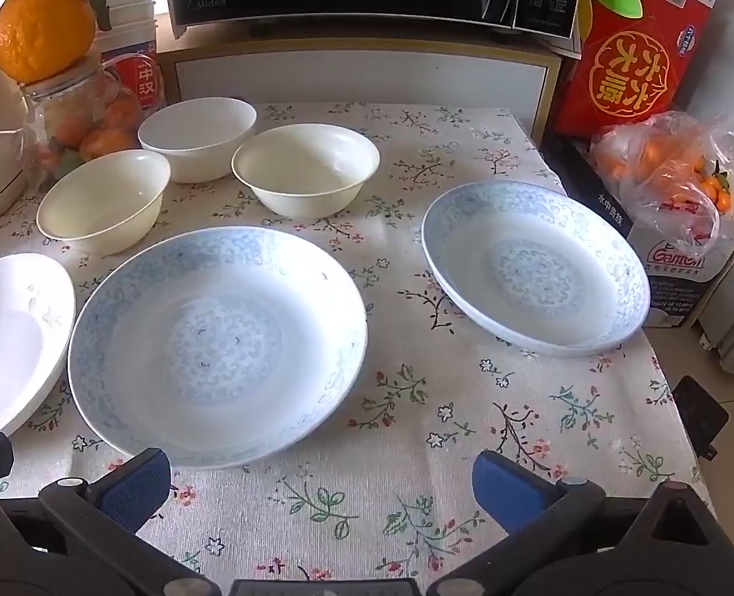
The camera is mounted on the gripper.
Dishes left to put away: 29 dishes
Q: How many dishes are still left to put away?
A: There are 29 dishes left to put away.
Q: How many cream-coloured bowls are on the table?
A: Three bowls
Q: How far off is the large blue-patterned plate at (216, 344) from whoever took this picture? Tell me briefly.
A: 24 cm from the camera.
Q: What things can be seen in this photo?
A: There are plates, cream bowls, oranges, a red package and part of a black appliance around a table with a floral cloth.
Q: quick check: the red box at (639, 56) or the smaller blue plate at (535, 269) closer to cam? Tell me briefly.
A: The smaller blue plate is closer to the camera.
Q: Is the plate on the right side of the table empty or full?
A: Empty
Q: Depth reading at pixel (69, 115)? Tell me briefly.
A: 30 cm or so.
